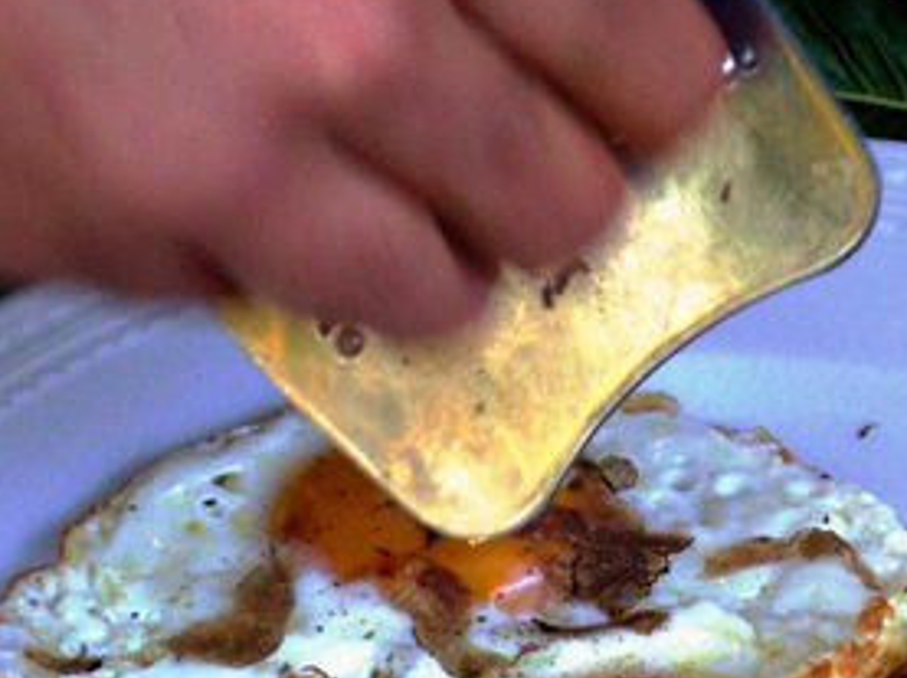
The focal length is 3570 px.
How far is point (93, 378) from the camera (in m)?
0.573
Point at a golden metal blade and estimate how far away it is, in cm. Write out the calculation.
Location: (587, 316)
Opposite edges: (351, 453), (856, 139)
Apparent size = √((856 − 351)² + (453 − 139)²) = 595 px
Actual size ≈ 8.0 cm
Depth = focal length × actual size ÷ apparent size = 3570 × 8.0 ÷ 595 = 48.0 cm
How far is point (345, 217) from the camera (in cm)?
41.4
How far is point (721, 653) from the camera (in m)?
0.523
